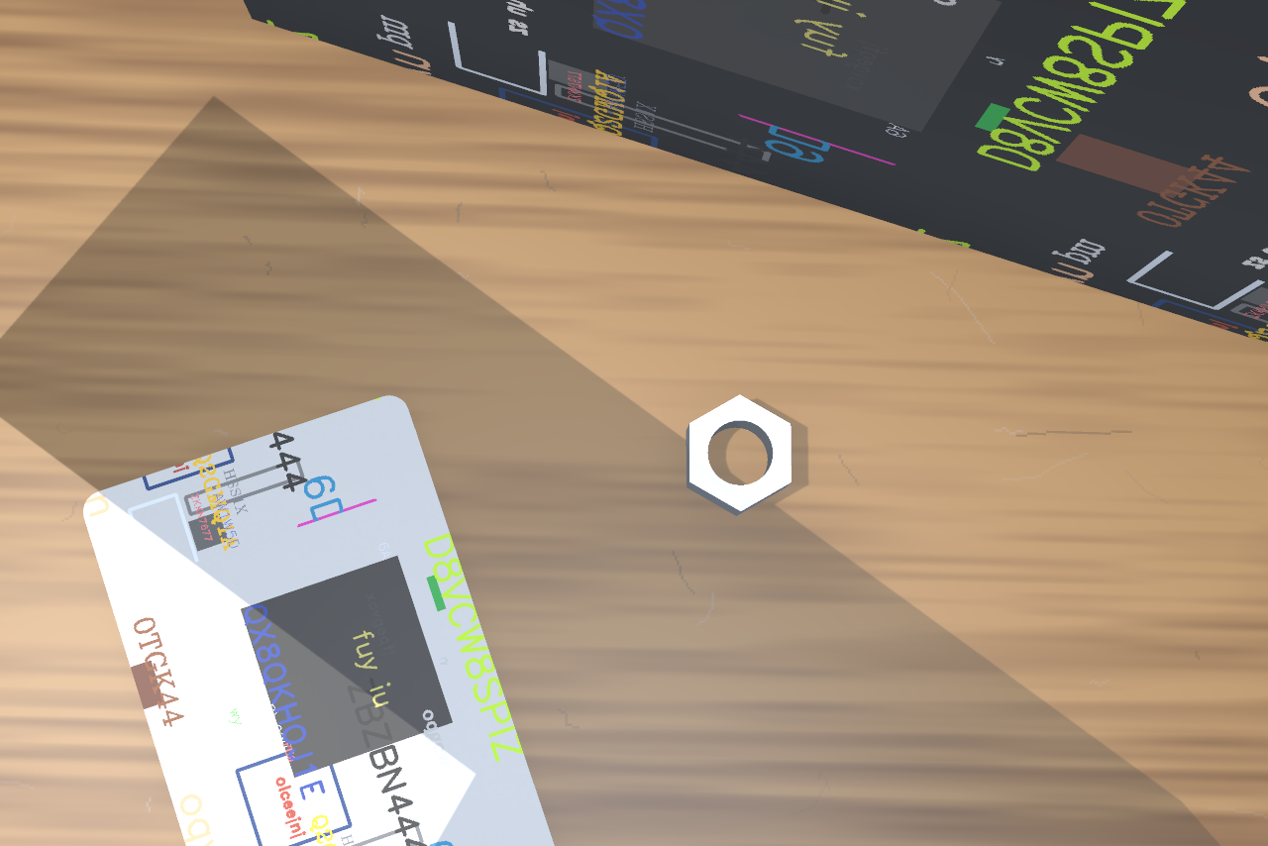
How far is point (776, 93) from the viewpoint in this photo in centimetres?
27.5

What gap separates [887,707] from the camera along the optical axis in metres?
0.31

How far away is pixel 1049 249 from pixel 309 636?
0.13 m

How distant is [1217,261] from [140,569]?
0.17 meters

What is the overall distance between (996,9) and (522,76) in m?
0.10

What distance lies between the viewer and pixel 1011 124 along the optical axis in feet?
0.85

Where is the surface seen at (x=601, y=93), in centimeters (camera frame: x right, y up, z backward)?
(-0.5, 5.1, -30.1)

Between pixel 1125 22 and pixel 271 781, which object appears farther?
pixel 271 781

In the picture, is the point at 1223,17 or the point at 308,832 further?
the point at 308,832

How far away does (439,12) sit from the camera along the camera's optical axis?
28.7 centimetres

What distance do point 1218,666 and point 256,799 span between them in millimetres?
154

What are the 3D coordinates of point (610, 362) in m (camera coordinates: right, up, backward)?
(-0.004, 0.010, -0.315)

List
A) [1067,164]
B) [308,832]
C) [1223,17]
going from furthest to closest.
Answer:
[308,832]
[1067,164]
[1223,17]

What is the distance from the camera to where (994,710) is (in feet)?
1.02

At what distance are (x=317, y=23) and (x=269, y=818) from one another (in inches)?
4.97

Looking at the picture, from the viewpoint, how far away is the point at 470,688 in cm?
30.7

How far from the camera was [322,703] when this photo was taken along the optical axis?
0.31 m

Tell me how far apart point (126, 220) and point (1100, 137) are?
0.514 feet

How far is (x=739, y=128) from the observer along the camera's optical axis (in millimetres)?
296

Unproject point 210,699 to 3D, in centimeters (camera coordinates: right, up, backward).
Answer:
(-6.6, -4.3, -30.5)

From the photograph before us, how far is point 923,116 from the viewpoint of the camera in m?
0.27

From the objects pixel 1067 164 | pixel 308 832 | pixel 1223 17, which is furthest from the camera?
pixel 308 832
